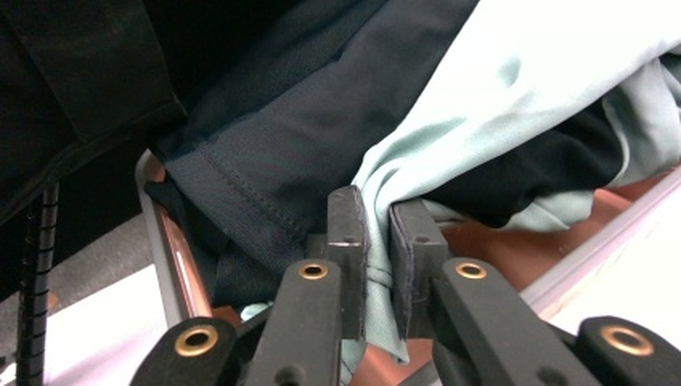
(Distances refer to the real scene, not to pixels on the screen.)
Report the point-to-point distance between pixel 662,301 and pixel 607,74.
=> ~15.0 cm.
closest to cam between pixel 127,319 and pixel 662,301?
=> Pixel 662,301.
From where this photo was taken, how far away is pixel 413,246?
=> ~7.9 cm.
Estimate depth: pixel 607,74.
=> ~9.9 cm.
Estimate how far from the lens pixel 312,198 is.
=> ~12.6 cm.
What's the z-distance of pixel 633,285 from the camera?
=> ~18.7 cm.
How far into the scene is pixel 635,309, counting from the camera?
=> ~17.8 cm.
